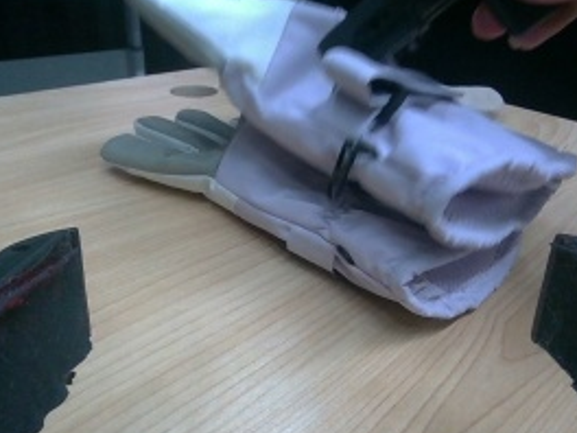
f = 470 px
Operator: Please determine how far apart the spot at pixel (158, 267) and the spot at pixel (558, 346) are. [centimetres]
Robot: It comes to 17.3 cm.
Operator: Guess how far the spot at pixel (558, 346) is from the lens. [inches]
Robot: Estimated at 3.4 in.
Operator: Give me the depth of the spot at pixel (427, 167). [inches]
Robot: It's roughly 7.1 in from the lens.
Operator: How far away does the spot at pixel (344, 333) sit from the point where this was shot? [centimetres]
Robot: 19.1 cm or so.
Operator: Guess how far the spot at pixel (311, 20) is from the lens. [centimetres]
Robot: It's about 22.3 cm away.
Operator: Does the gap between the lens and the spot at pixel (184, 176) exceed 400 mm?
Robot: No
